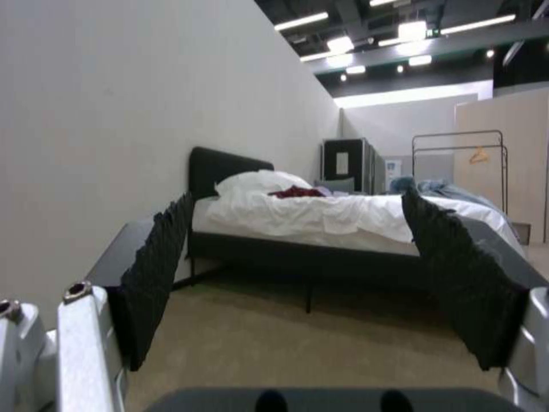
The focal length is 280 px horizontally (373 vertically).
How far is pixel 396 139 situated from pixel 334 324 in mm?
5010

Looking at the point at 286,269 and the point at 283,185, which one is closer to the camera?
the point at 286,269

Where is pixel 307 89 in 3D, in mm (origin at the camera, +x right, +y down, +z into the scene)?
(508, -1385, 4483)

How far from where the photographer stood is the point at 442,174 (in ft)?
17.60

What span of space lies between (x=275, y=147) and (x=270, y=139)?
0.17 meters

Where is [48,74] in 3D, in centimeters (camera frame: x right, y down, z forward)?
(-109.3, -46.6, 133.1)

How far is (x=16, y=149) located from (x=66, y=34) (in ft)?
1.63

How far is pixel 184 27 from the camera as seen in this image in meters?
2.10

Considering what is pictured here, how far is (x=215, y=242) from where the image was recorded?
2078 mm

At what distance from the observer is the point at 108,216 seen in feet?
5.29

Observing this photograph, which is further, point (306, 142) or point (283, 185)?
point (306, 142)

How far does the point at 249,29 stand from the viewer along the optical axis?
114.50 inches

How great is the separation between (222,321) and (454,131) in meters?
5.39

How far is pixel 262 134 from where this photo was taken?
10.550 feet

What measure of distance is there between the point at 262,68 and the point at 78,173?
219.3cm

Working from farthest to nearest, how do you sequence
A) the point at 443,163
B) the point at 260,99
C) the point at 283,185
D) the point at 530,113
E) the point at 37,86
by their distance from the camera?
the point at 443,163 → the point at 530,113 → the point at 260,99 → the point at 283,185 → the point at 37,86

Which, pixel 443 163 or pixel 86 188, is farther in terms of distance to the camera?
pixel 443 163

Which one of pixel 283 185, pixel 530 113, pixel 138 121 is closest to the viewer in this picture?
pixel 138 121

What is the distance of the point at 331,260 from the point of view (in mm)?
1687

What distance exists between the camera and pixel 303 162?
14.622 feet

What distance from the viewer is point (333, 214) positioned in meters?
1.67

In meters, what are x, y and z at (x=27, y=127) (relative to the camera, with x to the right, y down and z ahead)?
(-1.133, -0.261, 1.265)

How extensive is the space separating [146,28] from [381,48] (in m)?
6.96
